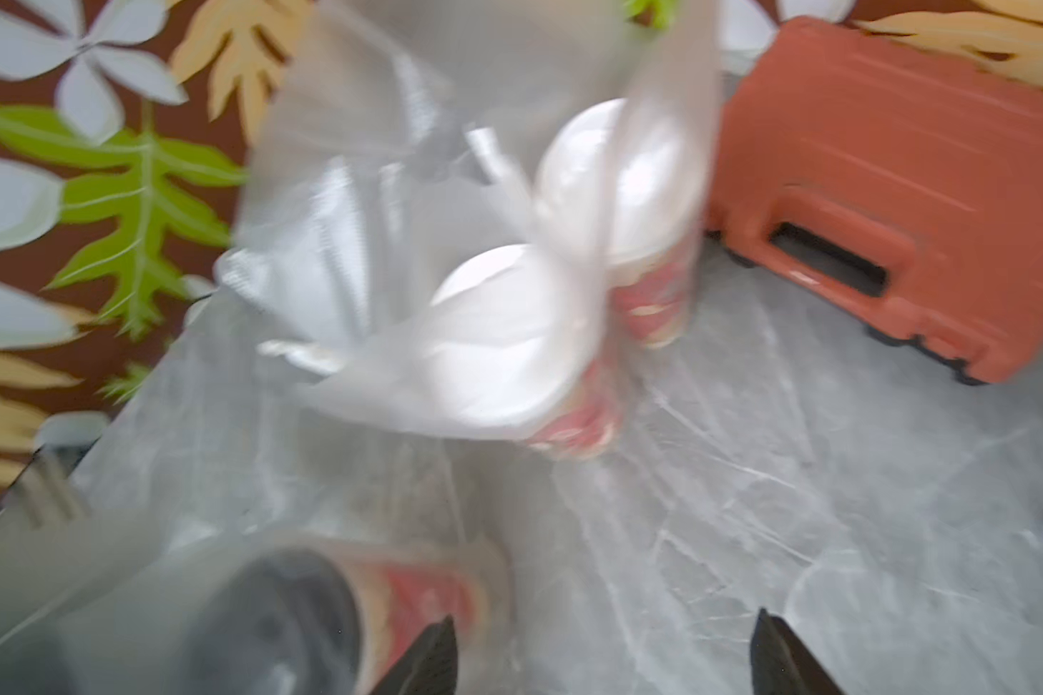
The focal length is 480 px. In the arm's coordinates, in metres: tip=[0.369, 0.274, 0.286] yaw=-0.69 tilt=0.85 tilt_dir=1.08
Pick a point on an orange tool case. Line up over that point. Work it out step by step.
Orange tool case: at (926, 187)
Spot straight below the gripper: (676, 595)
Gap right in the picture ≈ 0.186 m
Gap up in the picture ≈ 0.247 m
Picture right, in the arm's axes = (cos(yaw), sin(yaw)) = (cos(-0.69), sin(-0.69)) = (0.771, -0.637)
Picture up, in the arm's axes = (-sin(yaw), cos(yaw)) = (0.637, 0.771)
Move = gap right × picture right + gap up × picture up = 0.186 × (0.771, -0.637) + 0.247 × (0.637, 0.771) = (0.301, 0.072) m
New position = tip + move = (0.369, 0.274) + (0.301, 0.072) = (0.670, 0.346) m
Distance to move = √(0.301² + 0.072²) = 0.309 m
Lined up to begin with (within 0.02 m)? 0.309 ≥ 0.02, so no
